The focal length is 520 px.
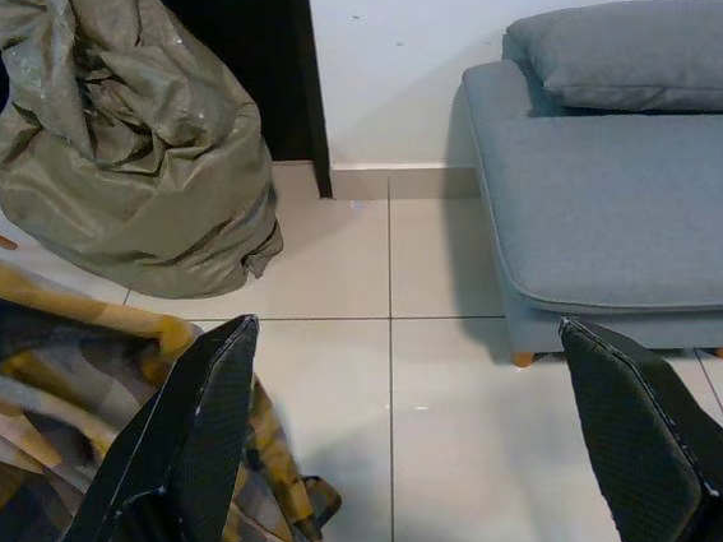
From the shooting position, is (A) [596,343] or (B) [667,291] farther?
(B) [667,291]

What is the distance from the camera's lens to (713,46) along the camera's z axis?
0.78 meters

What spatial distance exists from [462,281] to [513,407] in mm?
285

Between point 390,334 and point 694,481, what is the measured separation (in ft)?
3.10

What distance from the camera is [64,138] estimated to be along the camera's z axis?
2.888 ft

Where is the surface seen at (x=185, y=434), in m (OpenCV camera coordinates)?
(-0.025, 0.024, 0.075)

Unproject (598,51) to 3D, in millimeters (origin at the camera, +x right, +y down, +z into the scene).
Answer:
(363, -336, 773)

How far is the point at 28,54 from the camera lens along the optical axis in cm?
82.3

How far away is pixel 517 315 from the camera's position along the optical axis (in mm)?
776

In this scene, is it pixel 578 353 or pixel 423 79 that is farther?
pixel 423 79

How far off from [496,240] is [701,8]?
55.5 centimetres

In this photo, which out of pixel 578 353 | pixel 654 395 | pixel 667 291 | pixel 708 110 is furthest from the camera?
pixel 708 110

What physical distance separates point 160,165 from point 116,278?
339 millimetres

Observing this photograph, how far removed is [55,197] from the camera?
0.98m

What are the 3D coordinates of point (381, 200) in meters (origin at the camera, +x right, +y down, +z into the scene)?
(0.050, -0.171, 1.245)

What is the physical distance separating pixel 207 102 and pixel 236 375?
0.85 m

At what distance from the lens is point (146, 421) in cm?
7.8

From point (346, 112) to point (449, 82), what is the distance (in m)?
0.22

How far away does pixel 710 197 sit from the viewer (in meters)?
0.71

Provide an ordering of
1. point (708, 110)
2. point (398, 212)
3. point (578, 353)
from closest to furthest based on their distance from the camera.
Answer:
point (578, 353) < point (708, 110) < point (398, 212)

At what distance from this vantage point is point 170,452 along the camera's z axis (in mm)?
72

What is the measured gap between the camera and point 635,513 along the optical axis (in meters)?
0.08

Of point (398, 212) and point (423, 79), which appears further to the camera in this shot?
point (398, 212)
